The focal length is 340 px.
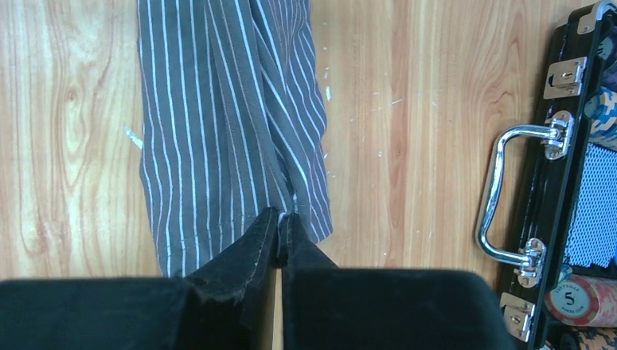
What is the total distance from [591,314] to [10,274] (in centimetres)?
37.8

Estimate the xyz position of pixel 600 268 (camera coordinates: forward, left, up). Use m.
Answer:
(0.301, -0.251, -0.080)

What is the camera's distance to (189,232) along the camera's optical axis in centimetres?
17.7

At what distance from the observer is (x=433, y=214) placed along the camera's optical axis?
253 millimetres

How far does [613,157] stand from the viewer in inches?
11.22

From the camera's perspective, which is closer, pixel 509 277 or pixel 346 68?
pixel 346 68

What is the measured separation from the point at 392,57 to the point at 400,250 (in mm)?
133

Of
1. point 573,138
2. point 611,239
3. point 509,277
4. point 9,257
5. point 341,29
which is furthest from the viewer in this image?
point 611,239

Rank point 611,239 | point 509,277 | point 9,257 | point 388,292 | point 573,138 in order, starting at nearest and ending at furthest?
1. point 388,292
2. point 9,257
3. point 573,138
4. point 509,277
5. point 611,239

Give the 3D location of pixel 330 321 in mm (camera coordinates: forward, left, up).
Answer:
(31, -2, -13)

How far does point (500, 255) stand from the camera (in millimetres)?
256

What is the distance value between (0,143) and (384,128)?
209mm

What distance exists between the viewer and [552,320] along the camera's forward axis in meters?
0.28

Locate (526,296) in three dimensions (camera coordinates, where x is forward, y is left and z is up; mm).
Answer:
(255, -160, -90)

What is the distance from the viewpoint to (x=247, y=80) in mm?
153

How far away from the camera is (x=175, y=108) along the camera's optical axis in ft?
0.57

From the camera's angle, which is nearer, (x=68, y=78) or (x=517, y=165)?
(x=68, y=78)

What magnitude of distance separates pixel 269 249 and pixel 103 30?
0.14 meters

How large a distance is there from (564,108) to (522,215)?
8.5 cm

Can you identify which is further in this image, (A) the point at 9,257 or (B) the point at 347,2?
(B) the point at 347,2

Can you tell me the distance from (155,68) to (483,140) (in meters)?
0.24

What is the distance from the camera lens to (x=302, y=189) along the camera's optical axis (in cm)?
16.5

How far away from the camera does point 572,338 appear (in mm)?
283
